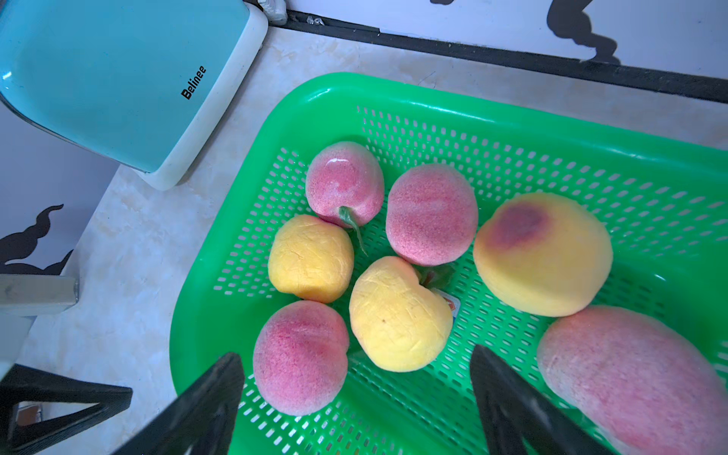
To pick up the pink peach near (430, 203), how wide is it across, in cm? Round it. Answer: It's about 7 cm across.
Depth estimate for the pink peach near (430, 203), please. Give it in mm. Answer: Roughly 180 mm from the viewpoint.
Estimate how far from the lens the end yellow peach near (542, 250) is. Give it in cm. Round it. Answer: Its depth is about 15 cm.
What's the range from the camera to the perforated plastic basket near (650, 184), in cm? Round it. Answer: It's 14 cm away.
